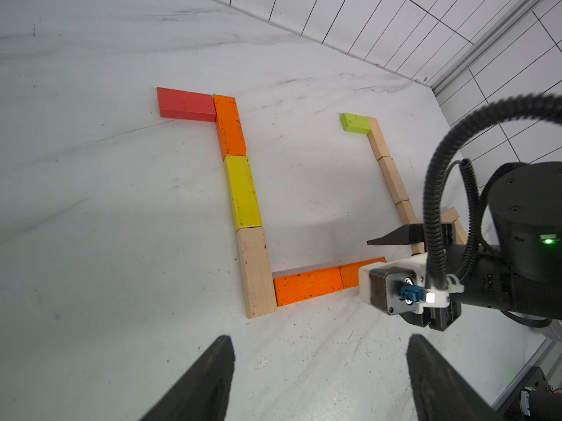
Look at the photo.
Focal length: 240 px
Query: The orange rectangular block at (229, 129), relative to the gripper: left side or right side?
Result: left
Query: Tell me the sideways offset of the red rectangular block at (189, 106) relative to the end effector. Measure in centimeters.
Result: left: 15.0 cm
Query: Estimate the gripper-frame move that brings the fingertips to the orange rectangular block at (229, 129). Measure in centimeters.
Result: left: 10.8 cm, then up: 4.0 cm, then forward: 24.9 cm
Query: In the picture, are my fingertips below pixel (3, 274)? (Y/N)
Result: Y
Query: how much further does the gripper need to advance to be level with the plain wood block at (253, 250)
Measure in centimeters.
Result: 15.1 cm
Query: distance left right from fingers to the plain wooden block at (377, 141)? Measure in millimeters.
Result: right: 122 mm
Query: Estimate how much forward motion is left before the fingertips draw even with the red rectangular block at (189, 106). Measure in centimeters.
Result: 24.3 cm
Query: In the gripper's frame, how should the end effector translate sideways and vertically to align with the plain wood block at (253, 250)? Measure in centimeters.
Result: left: 6.8 cm, then down: 6.5 cm
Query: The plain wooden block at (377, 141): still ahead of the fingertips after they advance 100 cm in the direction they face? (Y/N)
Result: N
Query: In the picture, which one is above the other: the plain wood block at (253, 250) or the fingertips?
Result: the plain wood block at (253, 250)
